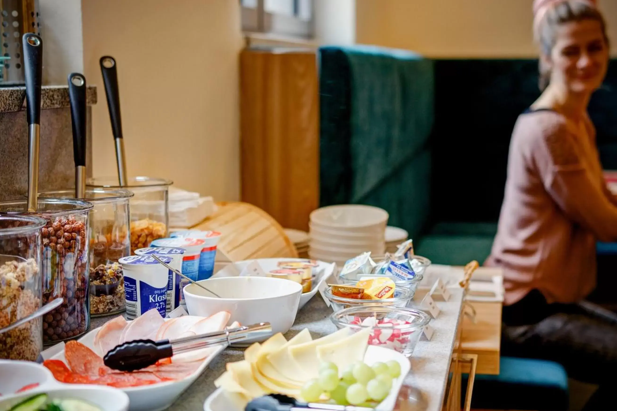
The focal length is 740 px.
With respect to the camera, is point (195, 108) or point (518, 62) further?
point (518, 62)

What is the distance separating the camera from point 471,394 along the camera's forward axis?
1554mm

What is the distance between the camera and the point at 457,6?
423cm

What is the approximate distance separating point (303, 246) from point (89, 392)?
1278 millimetres

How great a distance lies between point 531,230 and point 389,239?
0.56 metres

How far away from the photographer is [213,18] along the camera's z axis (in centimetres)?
212

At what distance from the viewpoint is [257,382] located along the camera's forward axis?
79 centimetres

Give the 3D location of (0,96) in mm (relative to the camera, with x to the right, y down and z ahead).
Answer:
(-490, -173, 1180)

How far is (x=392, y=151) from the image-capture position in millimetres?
2780

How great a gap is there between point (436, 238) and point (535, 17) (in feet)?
3.88

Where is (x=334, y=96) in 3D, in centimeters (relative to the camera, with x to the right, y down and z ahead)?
(8, -34, 230)

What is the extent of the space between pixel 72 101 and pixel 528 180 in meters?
1.49

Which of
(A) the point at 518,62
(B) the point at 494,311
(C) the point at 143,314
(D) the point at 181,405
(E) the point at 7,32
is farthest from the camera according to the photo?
(A) the point at 518,62

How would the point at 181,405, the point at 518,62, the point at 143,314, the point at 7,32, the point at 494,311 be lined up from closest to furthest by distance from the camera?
the point at 181,405, the point at 143,314, the point at 7,32, the point at 494,311, the point at 518,62

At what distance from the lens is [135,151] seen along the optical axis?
5.62ft

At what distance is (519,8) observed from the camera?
421 cm

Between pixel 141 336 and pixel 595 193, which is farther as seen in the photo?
pixel 595 193

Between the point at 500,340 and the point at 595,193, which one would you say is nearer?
the point at 500,340

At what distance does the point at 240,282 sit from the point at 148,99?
30.6 inches

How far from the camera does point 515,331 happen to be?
2.10 m

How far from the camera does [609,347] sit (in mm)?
2026

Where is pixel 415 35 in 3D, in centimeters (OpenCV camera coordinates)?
(61, -97, 426)

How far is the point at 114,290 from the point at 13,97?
1.18 ft
